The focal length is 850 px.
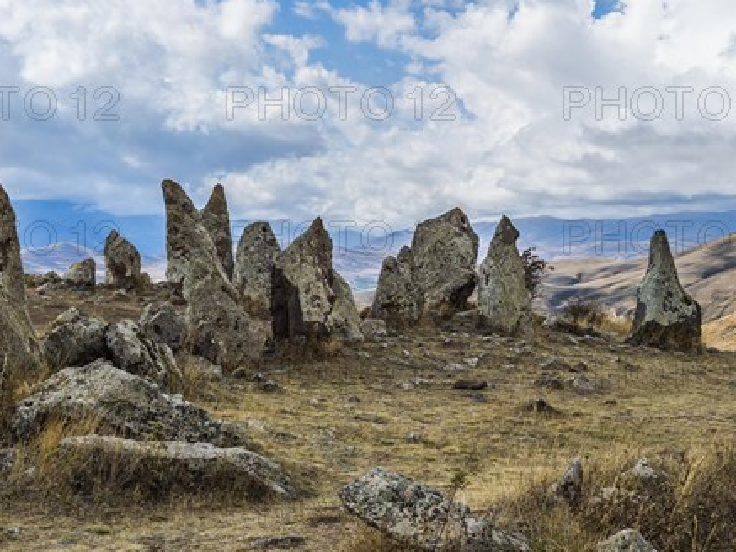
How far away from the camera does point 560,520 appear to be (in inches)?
209

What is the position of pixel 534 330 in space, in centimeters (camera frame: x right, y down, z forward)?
(447, 147, 2274)

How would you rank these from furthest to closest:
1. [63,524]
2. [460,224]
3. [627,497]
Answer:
[460,224], [63,524], [627,497]

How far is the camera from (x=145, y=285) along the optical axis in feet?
99.0

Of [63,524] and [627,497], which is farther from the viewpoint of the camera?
[63,524]

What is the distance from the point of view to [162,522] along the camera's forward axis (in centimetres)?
672

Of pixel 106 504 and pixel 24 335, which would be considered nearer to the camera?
pixel 106 504

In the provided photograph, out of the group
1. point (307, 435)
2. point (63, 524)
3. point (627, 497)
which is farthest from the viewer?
point (307, 435)

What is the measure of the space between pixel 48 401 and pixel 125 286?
73.1ft

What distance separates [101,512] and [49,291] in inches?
892

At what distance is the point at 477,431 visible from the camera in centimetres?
1127

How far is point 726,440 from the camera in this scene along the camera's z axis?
29.9 ft

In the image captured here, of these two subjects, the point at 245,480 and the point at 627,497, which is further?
the point at 245,480

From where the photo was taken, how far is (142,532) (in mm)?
6437

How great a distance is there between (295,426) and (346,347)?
7.25 metres

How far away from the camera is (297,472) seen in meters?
8.52

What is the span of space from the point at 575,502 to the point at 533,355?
13054 millimetres

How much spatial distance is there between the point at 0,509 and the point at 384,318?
15693mm

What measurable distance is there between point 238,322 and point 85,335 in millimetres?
4342

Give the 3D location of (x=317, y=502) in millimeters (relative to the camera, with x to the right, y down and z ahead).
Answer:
(-447, 2010, 7559)

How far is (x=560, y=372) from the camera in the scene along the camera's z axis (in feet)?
55.9

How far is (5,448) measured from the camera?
797 cm

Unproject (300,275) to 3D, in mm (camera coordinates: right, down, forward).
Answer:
(-1431, -16, 18202)
